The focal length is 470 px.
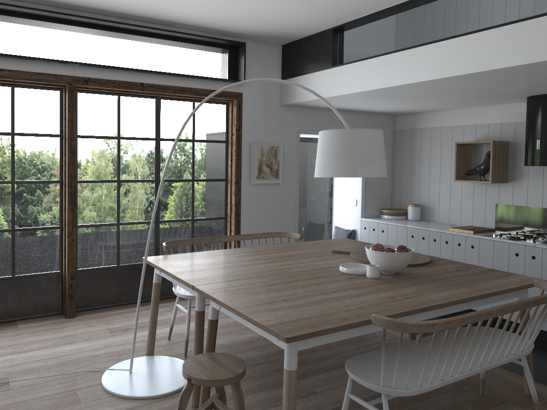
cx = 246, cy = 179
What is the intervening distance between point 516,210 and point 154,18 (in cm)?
427

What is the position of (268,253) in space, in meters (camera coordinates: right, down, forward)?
(0.18, 0.59, 3.79)

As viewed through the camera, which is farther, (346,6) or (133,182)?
(133,182)

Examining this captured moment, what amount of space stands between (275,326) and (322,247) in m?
2.06

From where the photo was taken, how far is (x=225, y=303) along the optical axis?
2.43 meters

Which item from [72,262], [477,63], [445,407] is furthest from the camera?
[72,262]

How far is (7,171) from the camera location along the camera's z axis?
166 inches

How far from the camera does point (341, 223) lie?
661cm

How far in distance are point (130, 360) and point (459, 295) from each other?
2304mm

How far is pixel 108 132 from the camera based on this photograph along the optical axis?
4.67 m

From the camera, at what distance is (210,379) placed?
223 cm

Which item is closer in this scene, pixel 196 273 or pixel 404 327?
pixel 404 327

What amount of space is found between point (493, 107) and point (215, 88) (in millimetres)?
3119

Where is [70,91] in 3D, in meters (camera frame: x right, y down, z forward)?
(-1.61, -0.81, 4.33)

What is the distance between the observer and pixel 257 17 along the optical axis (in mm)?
4470

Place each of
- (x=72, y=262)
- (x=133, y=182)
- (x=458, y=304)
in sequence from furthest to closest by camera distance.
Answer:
(x=133, y=182)
(x=72, y=262)
(x=458, y=304)

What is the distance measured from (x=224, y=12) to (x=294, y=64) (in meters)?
1.27

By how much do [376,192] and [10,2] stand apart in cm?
478

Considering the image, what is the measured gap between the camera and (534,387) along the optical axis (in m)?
2.72

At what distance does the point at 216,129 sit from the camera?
528 centimetres

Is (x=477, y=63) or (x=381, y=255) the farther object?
(x=477, y=63)

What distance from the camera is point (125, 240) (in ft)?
15.7

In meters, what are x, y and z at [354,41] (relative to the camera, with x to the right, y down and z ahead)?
(1.05, -1.34, 4.60)
